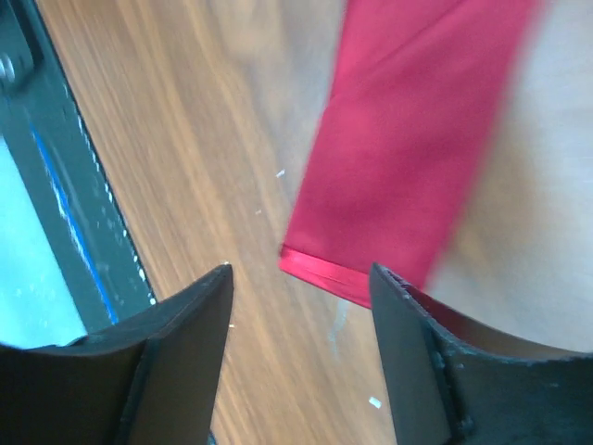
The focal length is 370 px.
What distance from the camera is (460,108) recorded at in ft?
0.501

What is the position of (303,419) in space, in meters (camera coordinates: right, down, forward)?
(0.000, 0.135, 0.256)

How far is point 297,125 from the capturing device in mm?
204

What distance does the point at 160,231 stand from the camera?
0.914 ft

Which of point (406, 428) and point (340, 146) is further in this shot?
point (340, 146)

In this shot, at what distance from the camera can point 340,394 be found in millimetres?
235

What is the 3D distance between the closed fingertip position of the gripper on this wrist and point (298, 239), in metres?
0.052

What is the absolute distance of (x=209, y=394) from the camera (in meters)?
0.115

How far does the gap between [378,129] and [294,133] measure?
5.6cm

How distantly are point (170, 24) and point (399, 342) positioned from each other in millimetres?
232

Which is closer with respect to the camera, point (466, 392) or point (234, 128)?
point (466, 392)

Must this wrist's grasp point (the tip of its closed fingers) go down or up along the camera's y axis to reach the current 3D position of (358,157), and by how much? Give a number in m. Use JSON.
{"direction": "up", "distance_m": 0.052}

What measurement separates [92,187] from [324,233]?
22.1 centimetres

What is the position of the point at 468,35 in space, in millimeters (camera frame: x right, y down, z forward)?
(66, -77, 144)

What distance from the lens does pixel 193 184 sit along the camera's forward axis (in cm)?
25.1

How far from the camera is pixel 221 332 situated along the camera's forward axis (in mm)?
131

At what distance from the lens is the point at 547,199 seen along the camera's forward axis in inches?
6.15

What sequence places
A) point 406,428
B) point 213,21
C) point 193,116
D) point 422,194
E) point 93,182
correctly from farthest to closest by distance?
point 93,182
point 193,116
point 213,21
point 422,194
point 406,428

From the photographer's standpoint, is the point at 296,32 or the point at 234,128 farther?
the point at 234,128

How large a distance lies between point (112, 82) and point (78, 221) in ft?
0.423

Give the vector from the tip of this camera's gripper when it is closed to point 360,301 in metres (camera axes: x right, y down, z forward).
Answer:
(0.031, 0.020, 0.039)

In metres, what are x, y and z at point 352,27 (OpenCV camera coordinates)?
(0.023, -0.093, 0.167)

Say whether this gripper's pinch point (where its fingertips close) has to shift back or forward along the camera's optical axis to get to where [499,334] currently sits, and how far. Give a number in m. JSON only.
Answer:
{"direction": "back", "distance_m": 0.068}

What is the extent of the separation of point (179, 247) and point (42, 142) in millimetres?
169

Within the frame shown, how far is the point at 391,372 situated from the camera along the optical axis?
118 millimetres

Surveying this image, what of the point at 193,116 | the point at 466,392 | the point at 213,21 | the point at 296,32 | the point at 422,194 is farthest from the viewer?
the point at 193,116

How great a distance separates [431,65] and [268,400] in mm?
242
